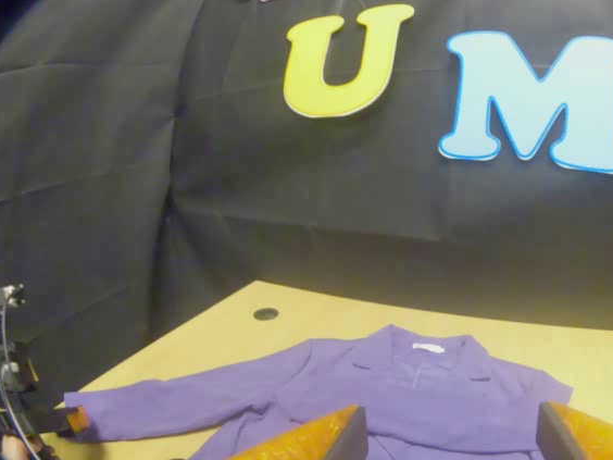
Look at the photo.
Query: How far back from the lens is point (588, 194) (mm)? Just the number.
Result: 437
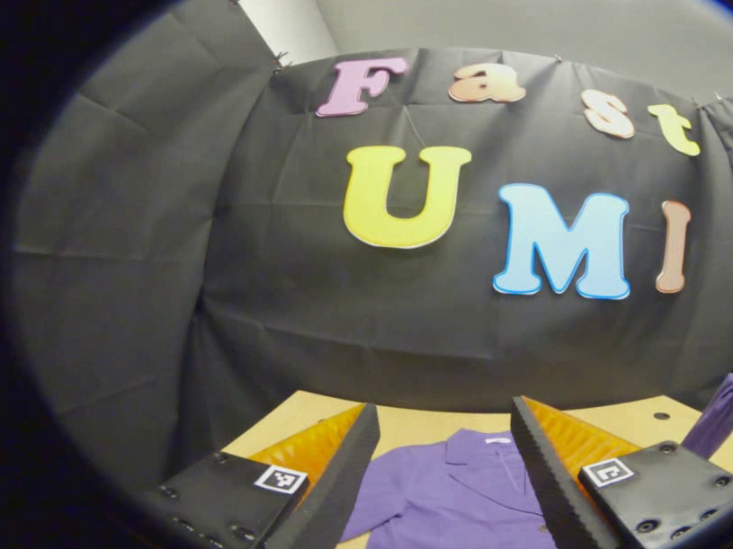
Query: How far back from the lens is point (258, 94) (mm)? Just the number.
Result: 1067
